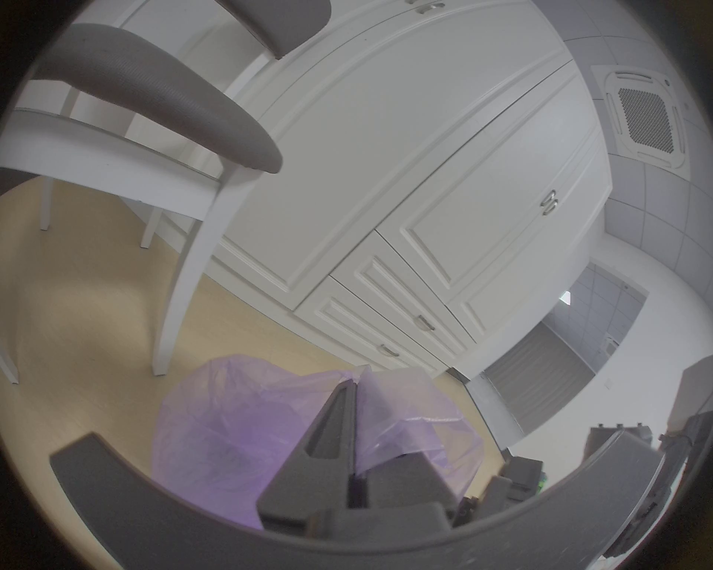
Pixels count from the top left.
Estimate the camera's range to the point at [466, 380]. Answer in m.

2.096 m

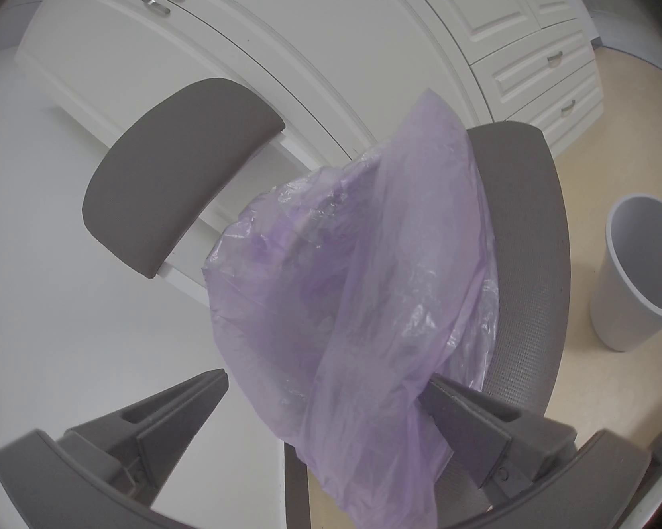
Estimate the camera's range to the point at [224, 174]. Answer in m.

0.307 m

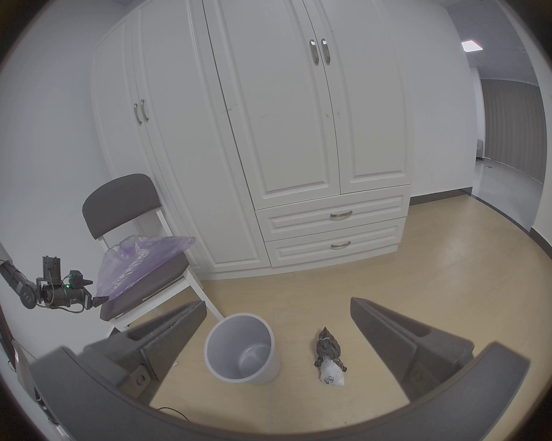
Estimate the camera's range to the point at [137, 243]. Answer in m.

0.546 m

